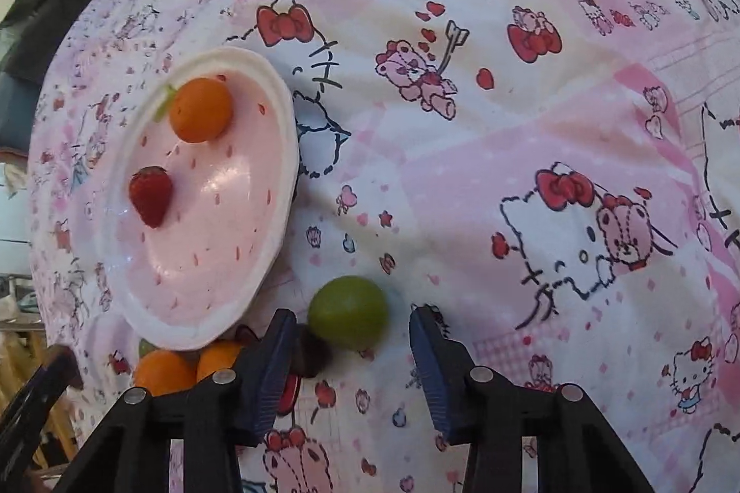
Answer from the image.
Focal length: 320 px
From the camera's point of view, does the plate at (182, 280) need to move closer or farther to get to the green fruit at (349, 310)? Closer.
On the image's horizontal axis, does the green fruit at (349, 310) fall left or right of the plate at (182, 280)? Right.
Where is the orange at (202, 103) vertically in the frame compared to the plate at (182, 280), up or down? Up.
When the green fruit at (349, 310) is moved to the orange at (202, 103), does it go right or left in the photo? Left.
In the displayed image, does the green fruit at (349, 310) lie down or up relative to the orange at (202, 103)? Down.
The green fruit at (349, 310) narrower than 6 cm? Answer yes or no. Yes.
